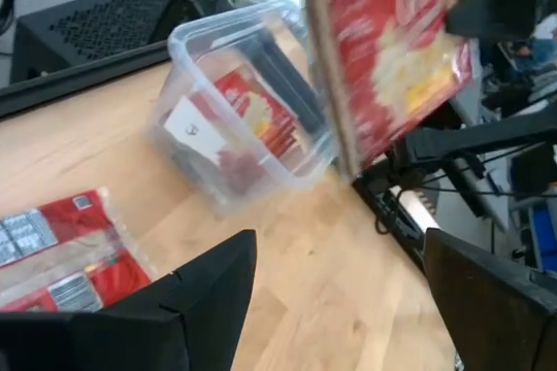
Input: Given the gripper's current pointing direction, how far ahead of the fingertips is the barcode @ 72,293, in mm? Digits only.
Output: 132
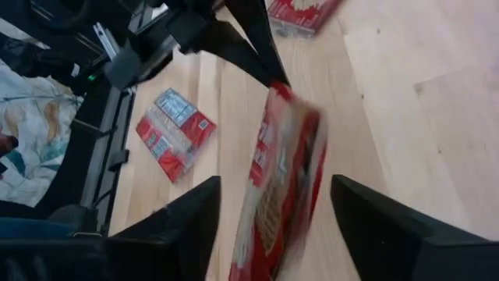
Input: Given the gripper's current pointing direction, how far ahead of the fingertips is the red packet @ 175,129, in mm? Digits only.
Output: 279
